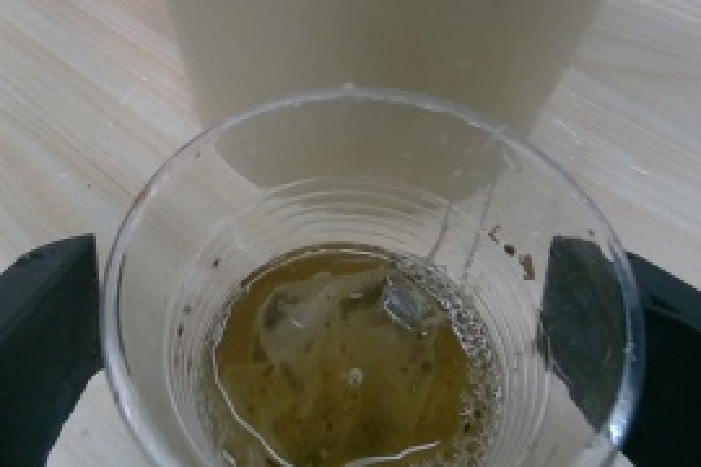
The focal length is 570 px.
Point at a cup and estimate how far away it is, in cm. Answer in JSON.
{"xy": [440, 6], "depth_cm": 12.1}
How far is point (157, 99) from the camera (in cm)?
22.7
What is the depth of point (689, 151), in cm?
20.1
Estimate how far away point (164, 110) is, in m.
0.224
